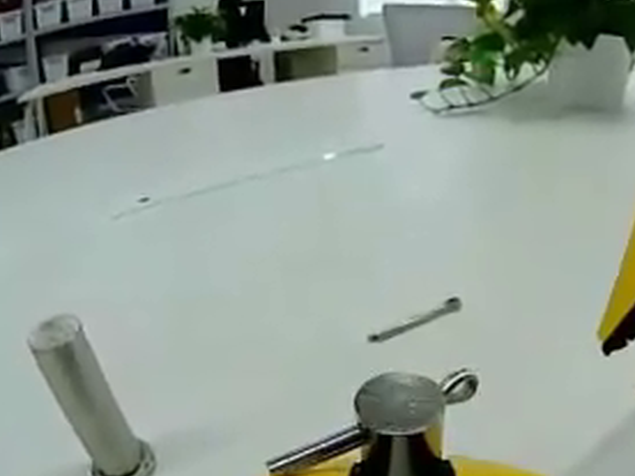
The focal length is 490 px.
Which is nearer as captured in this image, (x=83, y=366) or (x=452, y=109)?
(x=83, y=366)

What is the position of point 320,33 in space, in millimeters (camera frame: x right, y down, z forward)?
(-10, -1629, 3658)

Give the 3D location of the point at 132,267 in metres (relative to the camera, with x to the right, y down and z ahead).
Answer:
(-0.124, 0.019, 0.310)

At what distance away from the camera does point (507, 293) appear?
24.3 centimetres

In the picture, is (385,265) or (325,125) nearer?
(385,265)

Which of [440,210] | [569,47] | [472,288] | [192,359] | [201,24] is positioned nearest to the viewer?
[192,359]

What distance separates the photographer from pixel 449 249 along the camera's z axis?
0.960 ft

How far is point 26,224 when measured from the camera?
41.2cm

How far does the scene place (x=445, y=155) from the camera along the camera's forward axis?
0.472 metres

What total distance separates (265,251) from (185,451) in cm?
16.2

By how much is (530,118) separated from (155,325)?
1.899ft

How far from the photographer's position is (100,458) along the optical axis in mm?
147

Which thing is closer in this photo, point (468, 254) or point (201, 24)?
point (468, 254)

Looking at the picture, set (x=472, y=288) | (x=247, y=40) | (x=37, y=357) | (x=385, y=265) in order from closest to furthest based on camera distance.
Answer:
(x=37, y=357) → (x=472, y=288) → (x=385, y=265) → (x=247, y=40)

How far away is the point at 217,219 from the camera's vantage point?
1.211 feet

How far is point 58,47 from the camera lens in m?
4.290

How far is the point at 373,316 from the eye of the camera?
0.238 meters

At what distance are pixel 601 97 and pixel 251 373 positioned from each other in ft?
2.333

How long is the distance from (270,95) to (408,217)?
0.669 meters

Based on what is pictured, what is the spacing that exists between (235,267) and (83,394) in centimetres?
16.6

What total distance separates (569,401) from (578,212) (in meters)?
0.204

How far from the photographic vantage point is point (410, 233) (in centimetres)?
31.9

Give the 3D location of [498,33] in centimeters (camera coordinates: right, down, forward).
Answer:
(26.5, -31.5, 65.8)
